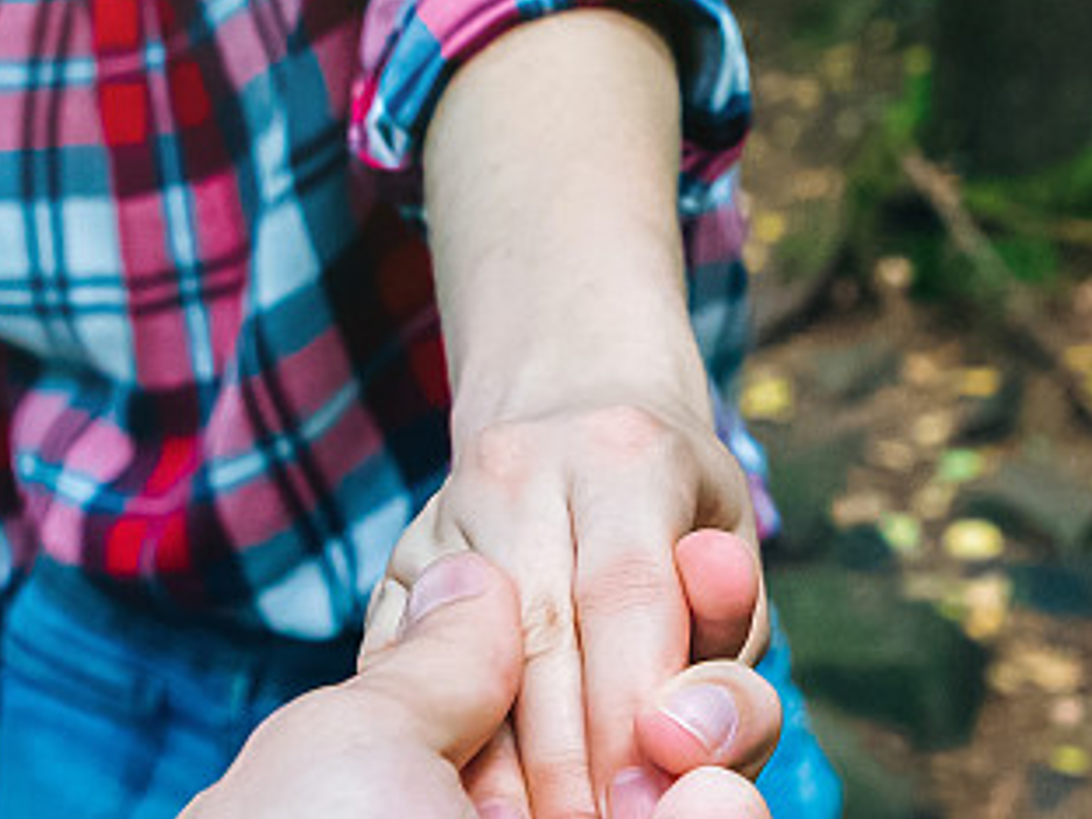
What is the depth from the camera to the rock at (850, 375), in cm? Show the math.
Opposite edges: (810, 384), (901, 355)
True size across the line of sight ≈ 20.9 cm
Size in pixels = √((901 − 810)² + (384 − 355)²) = 96 px
Focal length ≈ 2100 px
Depth = focal length × true size / size in pixels = 2100 × 20.9 / 96 = 457.2 cm
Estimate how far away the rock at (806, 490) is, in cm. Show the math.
Opposite edges: (812, 438), (812, 558)
True size across the line of sight ≈ 24.7 cm
Size in pixels = 558 − 438 = 120 px
Depth = focal length × true size / size in pixels = 2100 × 24.7 / 120 = 432.2 cm
